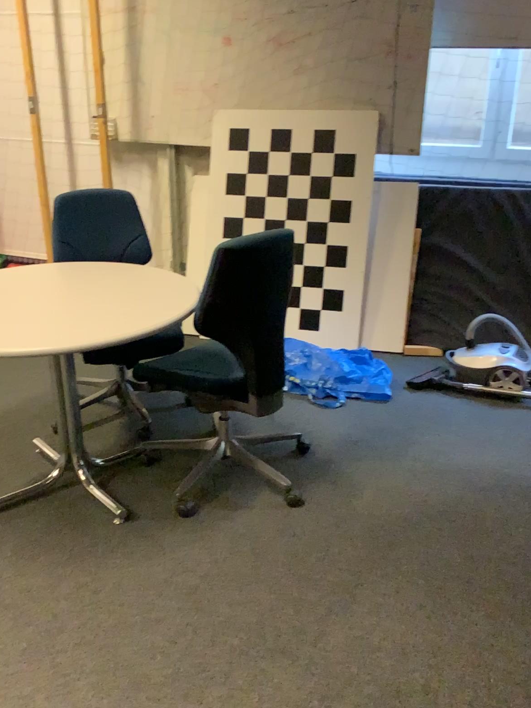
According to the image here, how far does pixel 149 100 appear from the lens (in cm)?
423

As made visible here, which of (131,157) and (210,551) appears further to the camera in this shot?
(131,157)

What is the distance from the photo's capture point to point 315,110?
3.90m

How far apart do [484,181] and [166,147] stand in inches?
72.8

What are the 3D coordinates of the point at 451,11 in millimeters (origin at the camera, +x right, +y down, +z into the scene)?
(940, -1735, 3682)

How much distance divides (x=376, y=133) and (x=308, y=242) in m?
0.66

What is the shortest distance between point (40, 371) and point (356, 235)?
181 cm

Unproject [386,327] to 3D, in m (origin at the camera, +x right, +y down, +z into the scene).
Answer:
(0.67, -0.15, 4.00)

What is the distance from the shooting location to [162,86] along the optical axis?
164 inches

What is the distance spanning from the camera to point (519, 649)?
1.96m

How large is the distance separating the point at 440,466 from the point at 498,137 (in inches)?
88.8

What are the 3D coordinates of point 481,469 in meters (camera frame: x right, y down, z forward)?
(0.85, 0.45, 2.84)

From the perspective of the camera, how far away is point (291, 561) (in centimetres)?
230

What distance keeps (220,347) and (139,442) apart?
58 centimetres

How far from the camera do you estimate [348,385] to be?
11.3 ft

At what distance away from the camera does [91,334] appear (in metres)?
2.10

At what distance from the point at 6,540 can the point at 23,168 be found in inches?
126

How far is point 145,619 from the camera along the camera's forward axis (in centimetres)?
204

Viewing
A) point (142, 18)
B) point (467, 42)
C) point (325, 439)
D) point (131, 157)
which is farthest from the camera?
point (131, 157)

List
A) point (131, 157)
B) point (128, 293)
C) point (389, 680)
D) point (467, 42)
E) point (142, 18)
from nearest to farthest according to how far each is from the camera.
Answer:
point (389, 680), point (128, 293), point (467, 42), point (142, 18), point (131, 157)

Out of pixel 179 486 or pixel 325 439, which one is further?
pixel 325 439

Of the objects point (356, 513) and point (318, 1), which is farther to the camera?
point (318, 1)

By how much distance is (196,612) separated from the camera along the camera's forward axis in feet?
6.79
